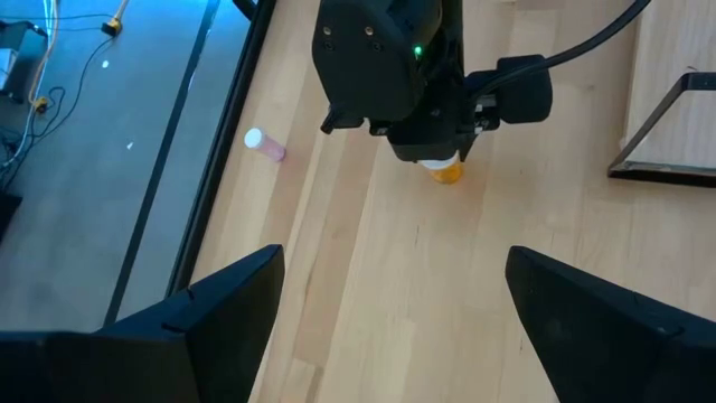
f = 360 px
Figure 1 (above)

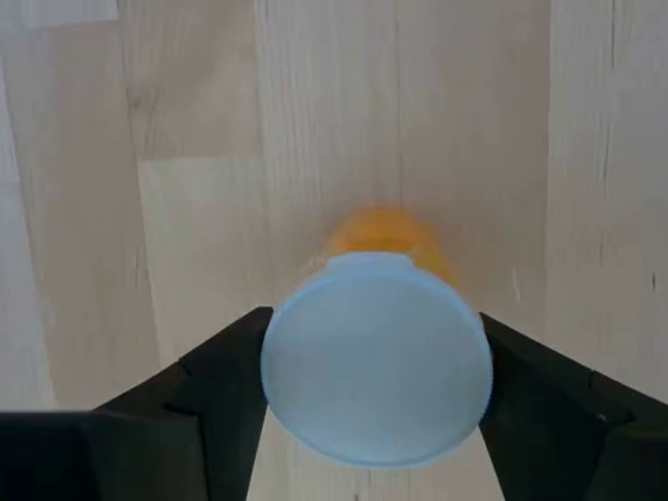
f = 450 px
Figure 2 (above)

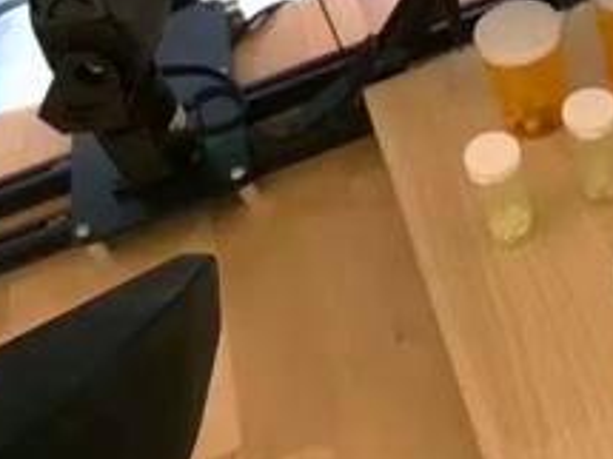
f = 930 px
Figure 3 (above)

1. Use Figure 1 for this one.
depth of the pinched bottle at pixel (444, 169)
38.5 cm
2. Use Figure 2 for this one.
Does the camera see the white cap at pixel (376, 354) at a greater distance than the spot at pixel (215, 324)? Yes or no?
No
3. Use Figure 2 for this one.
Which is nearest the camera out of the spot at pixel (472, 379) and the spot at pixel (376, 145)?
The spot at pixel (472, 379)
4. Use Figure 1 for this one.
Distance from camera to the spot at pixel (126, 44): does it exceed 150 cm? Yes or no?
Yes
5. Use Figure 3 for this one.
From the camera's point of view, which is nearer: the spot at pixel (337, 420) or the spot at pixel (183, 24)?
The spot at pixel (337, 420)
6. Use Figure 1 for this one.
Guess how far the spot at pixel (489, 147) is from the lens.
42.0 cm
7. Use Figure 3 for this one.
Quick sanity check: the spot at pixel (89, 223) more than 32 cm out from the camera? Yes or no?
Yes
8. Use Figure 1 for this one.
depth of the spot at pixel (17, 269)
203.2 cm
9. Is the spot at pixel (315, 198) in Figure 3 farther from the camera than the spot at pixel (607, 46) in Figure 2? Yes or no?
Yes
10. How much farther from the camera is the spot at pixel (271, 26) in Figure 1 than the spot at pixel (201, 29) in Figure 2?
44.8 cm
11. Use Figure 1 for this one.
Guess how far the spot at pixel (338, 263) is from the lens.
45.1 cm
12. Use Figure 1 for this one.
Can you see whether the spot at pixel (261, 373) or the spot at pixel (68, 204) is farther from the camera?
The spot at pixel (68, 204)
